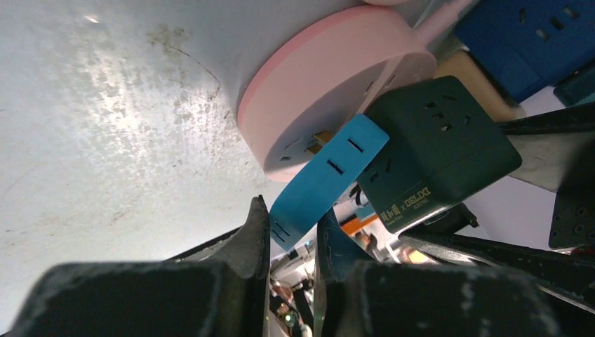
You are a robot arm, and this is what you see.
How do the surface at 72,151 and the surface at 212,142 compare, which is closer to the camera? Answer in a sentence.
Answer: Of the surface at 72,151 and the surface at 212,142, the shallower in depth is the surface at 72,151.
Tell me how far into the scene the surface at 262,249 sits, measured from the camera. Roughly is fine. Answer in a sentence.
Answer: Relative to the camera, the surface at 262,249 sits at a depth of 84 millimetres.
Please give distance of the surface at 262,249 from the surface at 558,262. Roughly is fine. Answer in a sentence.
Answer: In the real scene, the surface at 262,249 and the surface at 558,262 are separated by 116 millimetres, point to point.
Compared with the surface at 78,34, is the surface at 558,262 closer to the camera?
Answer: no
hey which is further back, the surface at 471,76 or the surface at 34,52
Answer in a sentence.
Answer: Looking at the surface at 471,76 and the surface at 34,52, the one further back is the surface at 471,76.
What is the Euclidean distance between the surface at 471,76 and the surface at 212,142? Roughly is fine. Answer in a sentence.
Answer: The surface at 471,76 and the surface at 212,142 sit about 154 millimetres from each other.
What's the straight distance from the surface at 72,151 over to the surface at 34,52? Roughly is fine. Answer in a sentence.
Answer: The surface at 72,151 and the surface at 34,52 sit about 43 millimetres from each other.
